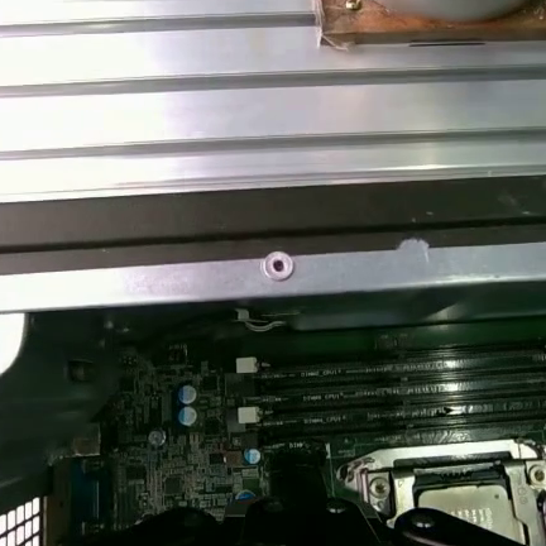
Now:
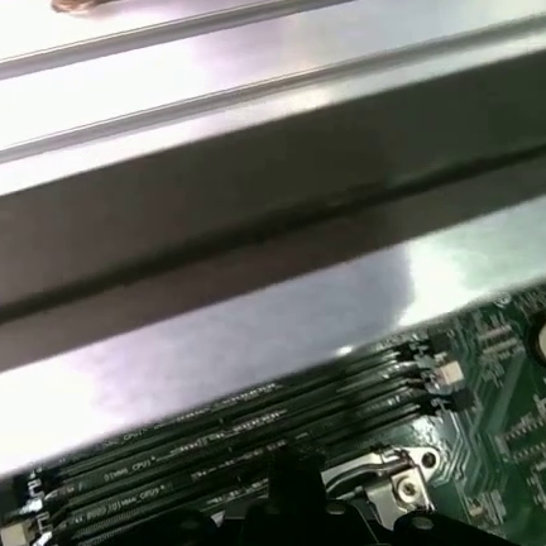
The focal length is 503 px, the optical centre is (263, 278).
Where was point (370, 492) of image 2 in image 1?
[507, 468]
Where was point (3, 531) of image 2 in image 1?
[240, 409]
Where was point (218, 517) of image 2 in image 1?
[382, 452]
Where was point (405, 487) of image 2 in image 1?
[535, 472]
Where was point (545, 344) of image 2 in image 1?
out of view
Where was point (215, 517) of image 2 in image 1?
[380, 451]
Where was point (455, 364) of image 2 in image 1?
out of view
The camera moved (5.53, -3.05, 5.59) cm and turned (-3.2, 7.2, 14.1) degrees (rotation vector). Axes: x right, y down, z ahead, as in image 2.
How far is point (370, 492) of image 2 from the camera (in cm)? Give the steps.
In image 1: (507, 468)
Lens distortion: small
Without the rotation = (507, 468) rotated by (3.2, -7.2, -14.1) degrees = (463, 375)
Disparity in y = 375 - 492 = -117 px
Pixels from centre = 375 - 278 = 97 px
Depth = (focal length * move down - pixels from centre * move ahead) / disparity = (503 * (-3.05) - 97 * 5.59) / (-117) = (-1534.15 - 542.23) / (-117) = -2076.38 / (-117) = 17.7 cm
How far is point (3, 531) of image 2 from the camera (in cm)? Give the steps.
In image 1: (240, 409)
Lens distortion: small
Without the rotation = (240, 409) rotated by (3.2, -7.2, -14.1) degrees = (207, 390)
Disparity in x = 207 - 3 = 204 px
Pixels from centre = 207 - 263 = -56 px
Depth = (focal length * move right - pixels from centre * move ahead) / disparity = (503 * 5.53 - (-56) * 5.59) / 204 = (2781.59 - (-313.04)) / 204 = 3094.63 / 204 = 15.2 cm
